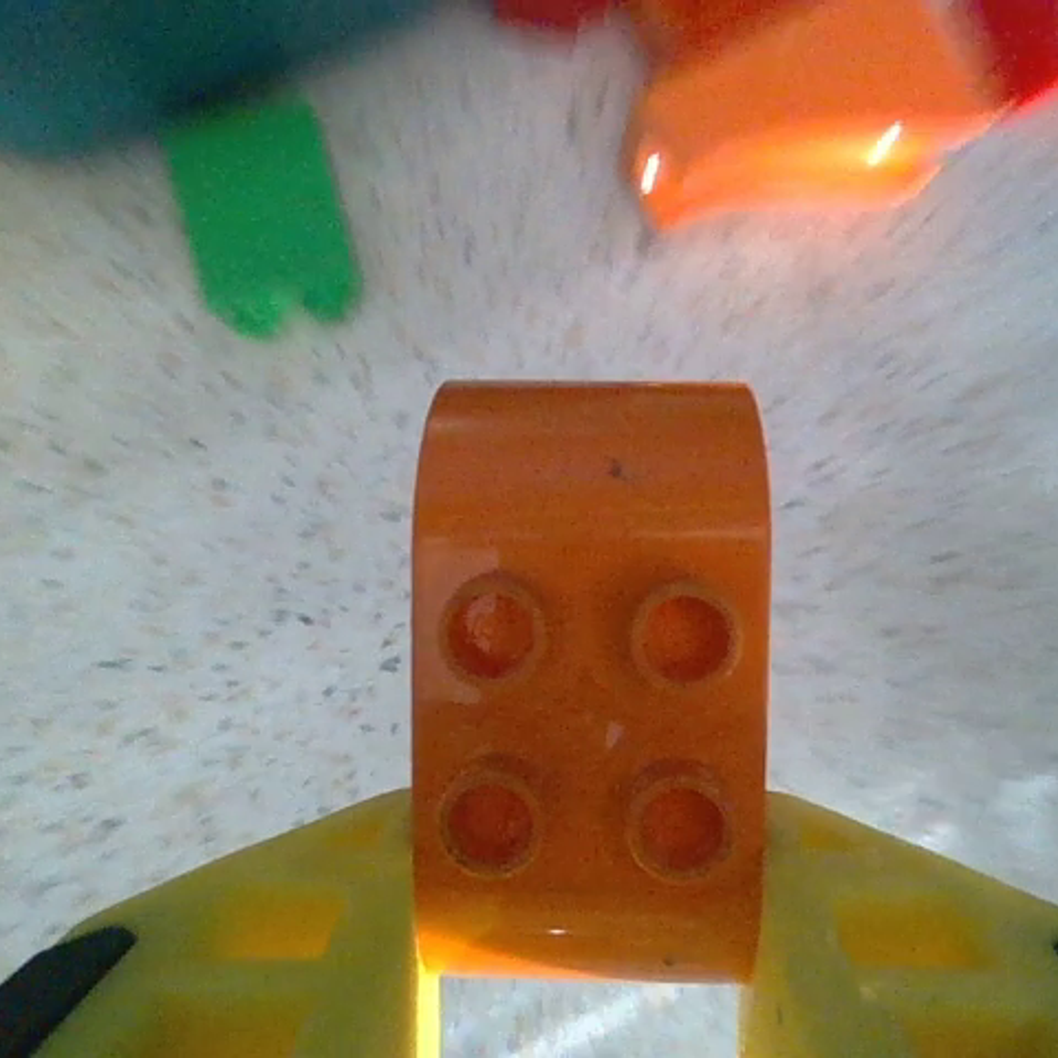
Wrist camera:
How far is the green lego from me, looking through this camera in cm? Answer in a sentence.
I'd estimate 17.6 centimeters.
Tell me if the green lego would slide into a 6 centimeters opening without touching the sides. Write 1 for yes and 0 for no.
1
